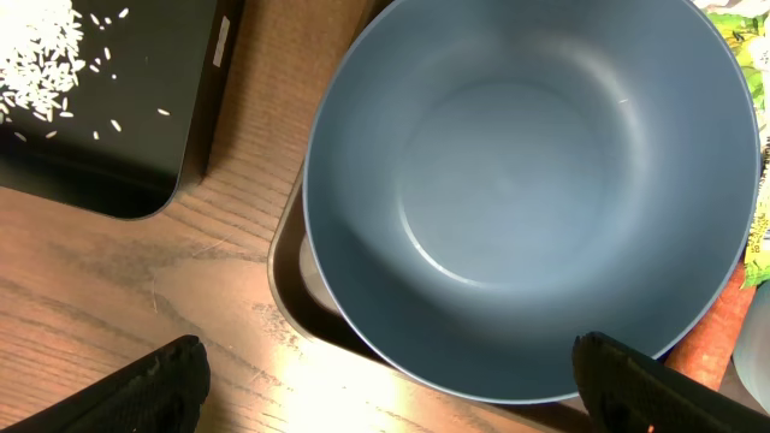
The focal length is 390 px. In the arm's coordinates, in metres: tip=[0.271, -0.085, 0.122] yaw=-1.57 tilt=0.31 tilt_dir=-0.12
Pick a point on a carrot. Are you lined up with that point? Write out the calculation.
Carrot: pixel (699, 359)
Going straight down, the gripper lands at: (378, 248)
Error right in the picture ≈ 0.180 m
Error up in the picture ≈ -0.061 m
Picture right, in the arm's axes = (cos(yaw), sin(yaw)) = (cos(-1.57), sin(-1.57)) = (0.001, -1.000)
Picture up, in the arm's axes = (-sin(yaw), cos(yaw)) = (1.000, 0.001)
Move = error right × picture right + error up × picture up = 0.180 × (0.001, -1.000) + (-0.061) × (1.000, 0.001) = (-0.061, -0.180) m
Goal = tip + move = (0.271, -0.085) + (-0.061, -0.180) = (0.210, -0.265) m
Distance to move = √((-0.061)² + (-0.180)²) = 0.190 m
Lined up (within 0.02 m)? 0.190 ≥ 0.02, so no
